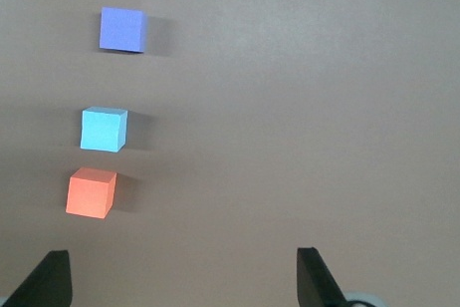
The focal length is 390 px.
**Current distance from fingertips to the blue block @ (104, 126)? No need to be exact.**
Roughly 45 centimetres.

